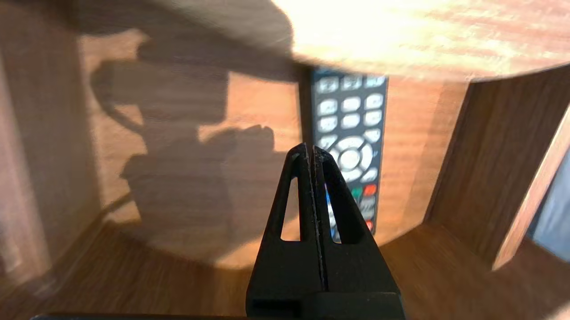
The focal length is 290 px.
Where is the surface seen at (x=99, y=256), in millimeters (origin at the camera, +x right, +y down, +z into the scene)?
(-111, 56, 171)

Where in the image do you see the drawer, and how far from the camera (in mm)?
(472, 155), 213 mm

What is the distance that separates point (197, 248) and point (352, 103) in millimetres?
151

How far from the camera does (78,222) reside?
0.16 meters

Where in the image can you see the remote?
(349, 134)

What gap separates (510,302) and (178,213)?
0.707ft

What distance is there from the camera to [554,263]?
17.2 centimetres

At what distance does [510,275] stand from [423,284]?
0.05 meters

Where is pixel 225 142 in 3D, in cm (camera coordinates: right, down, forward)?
(-4.0, -1.4, 19.0)

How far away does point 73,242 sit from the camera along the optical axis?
0.502 ft

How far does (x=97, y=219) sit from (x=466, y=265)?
0.25 metres

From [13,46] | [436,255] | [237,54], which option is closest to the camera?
[13,46]

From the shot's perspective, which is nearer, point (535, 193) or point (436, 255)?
point (535, 193)

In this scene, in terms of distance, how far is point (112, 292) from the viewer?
0.524ft

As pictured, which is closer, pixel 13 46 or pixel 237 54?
pixel 13 46

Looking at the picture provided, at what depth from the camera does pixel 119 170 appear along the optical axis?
183 millimetres

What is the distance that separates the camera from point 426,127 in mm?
218

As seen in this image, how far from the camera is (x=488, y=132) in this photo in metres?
0.20

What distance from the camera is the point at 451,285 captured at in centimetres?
19.3
